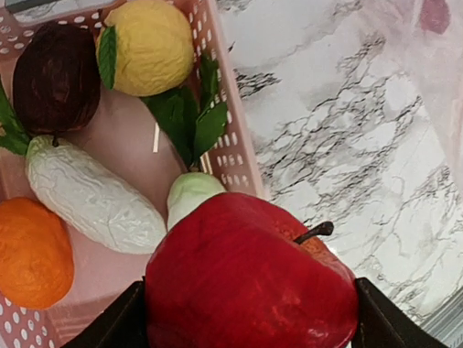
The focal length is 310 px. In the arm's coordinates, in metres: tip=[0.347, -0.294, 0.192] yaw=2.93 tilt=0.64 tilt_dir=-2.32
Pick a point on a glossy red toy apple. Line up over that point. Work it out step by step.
Glossy red toy apple: at (238, 279)
Spot straight below the gripper: (250, 297)
Offset right in the image ≈ -0.011 m
Offset up in the image ≈ 0.016 m
Image right, in the arm's axes = (cos(yaw), sin(yaw)) = (cos(2.93), sin(2.93)) = (-0.978, 0.210)
Image up, in the arm's axes = (-sin(yaw), cos(yaw)) = (-0.210, -0.978)
Move = offset right × image right + offset up × image up = -0.011 × (-0.978, 0.210) + 0.016 × (-0.210, -0.978) = (0.007, -0.018) m
Goal = tip + move = (0.347, -0.294) + (0.007, -0.018) = (0.354, -0.312) m
Length of the move = √(0.007² + (-0.018)²) = 0.019 m
Lined up before moving (within 0.02 m)? 0.019 < 0.02, so yes
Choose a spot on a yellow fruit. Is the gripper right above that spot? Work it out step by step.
Yellow fruit: at (153, 30)
Spot straight below the gripper: (250, 297)
Offset right in the image ≈ -0.030 m
Offset up in the image ≈ 0.133 m
Image right, in the arm's axes = (cos(yaw), sin(yaw)) = (cos(2.93), sin(2.93)) = (-0.978, 0.210)
Image up, in the arm's axes = (-sin(yaw), cos(yaw)) = (-0.210, -0.978)
Move = offset right × image right + offset up × image up = -0.030 × (-0.978, 0.210) + 0.133 × (-0.210, -0.978) = (0.001, -0.136) m
Goal = tip + move = (0.347, -0.294) + (0.001, -0.136) = (0.348, -0.430) m
Length of the move = √(0.001² + (-0.136)²) = 0.136 m
Lined up (within 0.02 m)? 0.136 ≥ 0.02, so no
